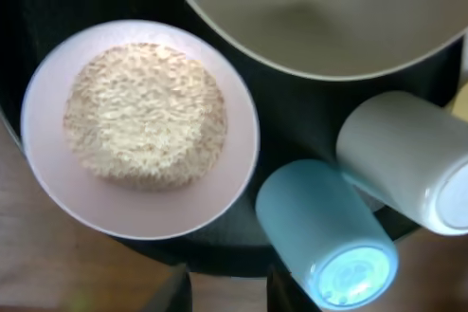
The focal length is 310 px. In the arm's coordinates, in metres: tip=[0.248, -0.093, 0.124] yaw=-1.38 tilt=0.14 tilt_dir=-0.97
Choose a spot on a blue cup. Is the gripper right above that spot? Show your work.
Blue cup: at (326, 235)
Where the gripper would land: (207, 152)
Gap right in the picture ~ 0.064 m
Gap up in the picture ~ -0.034 m
Picture right, in the arm's axes = (cos(yaw), sin(yaw)) = (cos(-1.38), sin(-1.38)) = (0.190, -0.982)
Picture up, in the arm's axes = (-sin(yaw), cos(yaw)) = (0.982, 0.190)
Move = gap right * picture right + gap up * picture up = 0.064 * (0.190, -0.982) + (-0.034) * (0.982, 0.190) = (-0.021, -0.069) m
New position = tip + move = (0.248, -0.093) + (-0.021, -0.069) = (0.227, -0.162) m
Length of the move = sqrt((-0.021)**2 + (-0.069)**2) = 0.072 m
Lined up (within 0.02 m)? 0.072 >= 0.02, so no
